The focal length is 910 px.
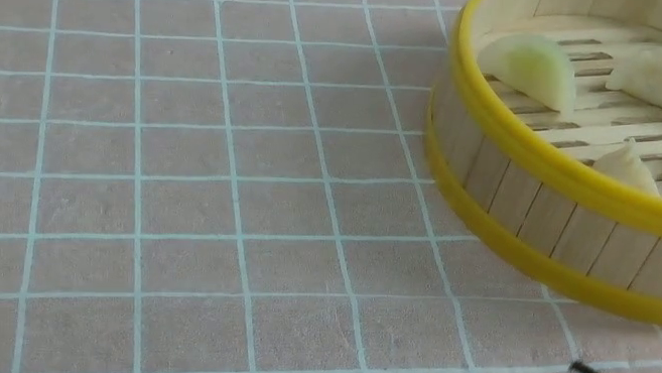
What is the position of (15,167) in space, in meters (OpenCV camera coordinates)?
(-0.155, -0.009, 0.437)

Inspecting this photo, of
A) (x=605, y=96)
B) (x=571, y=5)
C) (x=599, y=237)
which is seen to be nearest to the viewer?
(x=599, y=237)

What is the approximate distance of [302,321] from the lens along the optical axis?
399 millimetres

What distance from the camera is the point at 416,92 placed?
537 mm

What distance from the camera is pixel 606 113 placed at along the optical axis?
1.673ft

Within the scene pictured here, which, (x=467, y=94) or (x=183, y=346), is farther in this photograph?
(x=467, y=94)

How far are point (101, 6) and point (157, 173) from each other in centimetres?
14.9

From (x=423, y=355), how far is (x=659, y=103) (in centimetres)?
21.7

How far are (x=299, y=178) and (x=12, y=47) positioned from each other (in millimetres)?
183

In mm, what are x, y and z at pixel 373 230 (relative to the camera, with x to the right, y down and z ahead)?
(21, 22, 449)

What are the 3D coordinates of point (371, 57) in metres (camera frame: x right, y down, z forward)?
(0.024, -0.077, 0.554)

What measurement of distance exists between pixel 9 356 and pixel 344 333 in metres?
0.142

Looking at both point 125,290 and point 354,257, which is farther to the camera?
point 354,257

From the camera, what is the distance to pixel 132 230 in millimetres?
422

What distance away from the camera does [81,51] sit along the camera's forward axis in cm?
51.1

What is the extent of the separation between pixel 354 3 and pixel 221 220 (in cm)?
21.7

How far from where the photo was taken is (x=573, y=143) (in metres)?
0.486

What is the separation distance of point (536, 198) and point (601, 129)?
97 mm

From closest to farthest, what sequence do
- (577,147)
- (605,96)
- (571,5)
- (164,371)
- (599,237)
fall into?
(164,371) → (599,237) → (577,147) → (605,96) → (571,5)

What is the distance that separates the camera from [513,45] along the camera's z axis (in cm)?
50.6

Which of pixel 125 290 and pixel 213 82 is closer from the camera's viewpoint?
pixel 125 290

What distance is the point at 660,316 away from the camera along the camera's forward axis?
433 mm

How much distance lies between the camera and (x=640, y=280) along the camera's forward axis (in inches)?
16.67
